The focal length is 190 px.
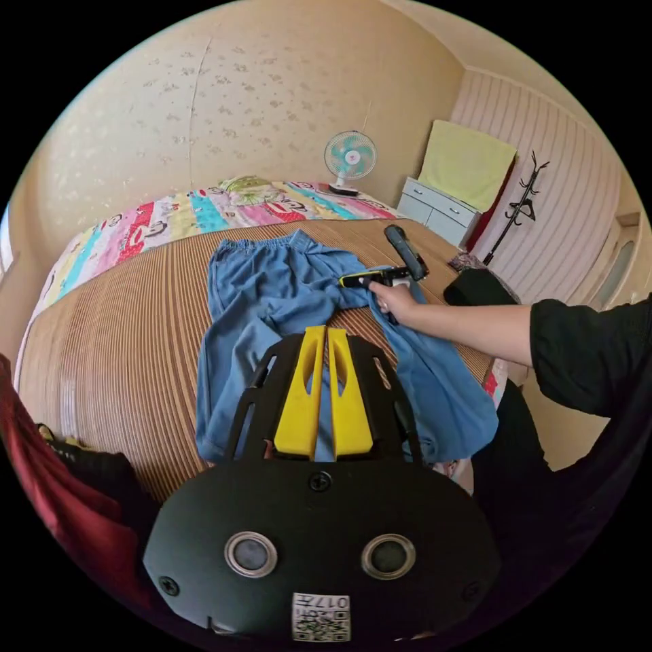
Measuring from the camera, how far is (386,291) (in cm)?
39.8

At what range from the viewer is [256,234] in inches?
24.48

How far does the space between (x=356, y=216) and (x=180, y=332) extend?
1.01 metres

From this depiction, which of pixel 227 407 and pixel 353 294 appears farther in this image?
pixel 353 294

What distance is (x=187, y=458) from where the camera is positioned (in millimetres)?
200

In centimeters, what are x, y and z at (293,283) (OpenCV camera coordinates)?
(-8.7, -12.2, 45.5)

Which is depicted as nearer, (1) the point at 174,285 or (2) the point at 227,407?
(2) the point at 227,407

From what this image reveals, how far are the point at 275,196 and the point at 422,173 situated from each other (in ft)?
6.65

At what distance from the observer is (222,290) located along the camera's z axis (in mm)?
393

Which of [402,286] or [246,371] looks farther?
[402,286]

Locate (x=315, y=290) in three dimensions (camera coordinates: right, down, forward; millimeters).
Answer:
(-31, -102, 447)

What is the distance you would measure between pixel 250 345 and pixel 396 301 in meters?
0.30

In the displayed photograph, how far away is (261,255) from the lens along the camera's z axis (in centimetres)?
50.6

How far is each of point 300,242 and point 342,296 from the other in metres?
0.26

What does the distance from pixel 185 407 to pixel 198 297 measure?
0.26 meters

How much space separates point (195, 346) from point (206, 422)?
0.510 feet

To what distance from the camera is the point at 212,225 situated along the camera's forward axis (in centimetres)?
62.6

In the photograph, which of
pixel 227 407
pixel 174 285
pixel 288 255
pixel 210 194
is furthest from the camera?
pixel 210 194

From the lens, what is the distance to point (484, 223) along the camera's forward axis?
153.5cm

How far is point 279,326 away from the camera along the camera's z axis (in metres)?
0.37

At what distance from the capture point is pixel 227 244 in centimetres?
51.6

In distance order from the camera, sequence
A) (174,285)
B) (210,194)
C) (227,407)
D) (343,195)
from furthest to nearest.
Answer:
(343,195) > (210,194) > (174,285) > (227,407)

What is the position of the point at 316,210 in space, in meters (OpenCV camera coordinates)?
(-0.067, -0.649, 0.895)
